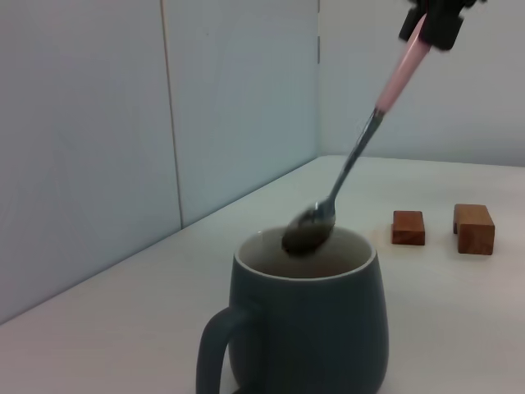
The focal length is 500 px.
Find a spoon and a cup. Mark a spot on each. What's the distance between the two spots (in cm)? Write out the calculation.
Spoon: pixel (308, 230), depth: about 30.0 cm
Cup: pixel (303, 326), depth: about 24.0 cm
Difference in the image plane: about 4.3 cm
Depth difference = 30.0 - 24.0 = 6.0 cm
Distance = sqrt(difference in the image plane^2 + depth difference^2) = sqrt(4.3^2 + 6.0^2) = 7.4 cm
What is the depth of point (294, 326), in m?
0.24
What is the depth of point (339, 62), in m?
0.82
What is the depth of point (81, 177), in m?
0.43
